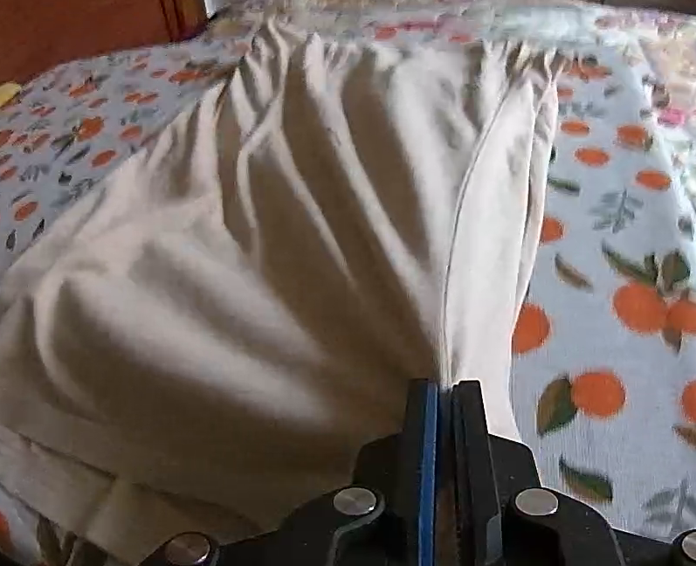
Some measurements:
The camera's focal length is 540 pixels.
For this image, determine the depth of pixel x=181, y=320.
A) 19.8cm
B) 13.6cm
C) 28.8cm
A) 19.8cm
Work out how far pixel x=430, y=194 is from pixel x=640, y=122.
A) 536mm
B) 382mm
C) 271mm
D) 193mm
D) 193mm
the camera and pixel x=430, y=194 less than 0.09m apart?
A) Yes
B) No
B) No
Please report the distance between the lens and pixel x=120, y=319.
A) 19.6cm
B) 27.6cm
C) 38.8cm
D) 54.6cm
A) 19.6cm
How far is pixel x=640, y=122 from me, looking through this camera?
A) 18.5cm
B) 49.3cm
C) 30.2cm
C) 30.2cm
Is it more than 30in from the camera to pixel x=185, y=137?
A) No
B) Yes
A) No
